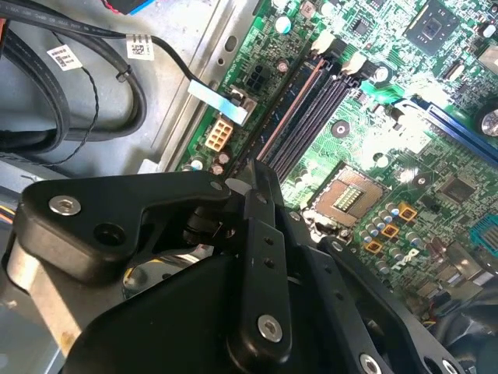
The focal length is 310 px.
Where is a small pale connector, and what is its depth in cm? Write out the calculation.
Position in the image: (220, 134)
Edges: (211, 130), (228, 139)
Size in the image = sqrt((228 - 211)^2 + (139 - 130)^2) = 19 px
Physical size ≈ 1.2 cm
Distance from the camera = focal length * physical size / size in the image = 310 * 1.2 / 19 = 19.6 cm
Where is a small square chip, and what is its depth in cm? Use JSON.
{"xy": [433, 26], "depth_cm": 17.0}
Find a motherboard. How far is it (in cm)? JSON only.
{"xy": [367, 97], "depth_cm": 18.9}
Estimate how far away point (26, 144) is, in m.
0.19
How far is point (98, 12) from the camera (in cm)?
17.5
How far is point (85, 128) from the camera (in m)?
0.21
